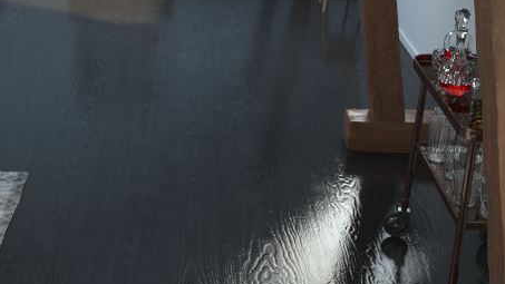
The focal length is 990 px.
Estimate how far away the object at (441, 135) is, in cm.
350.1
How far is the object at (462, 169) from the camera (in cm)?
325.9
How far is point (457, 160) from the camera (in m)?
3.319
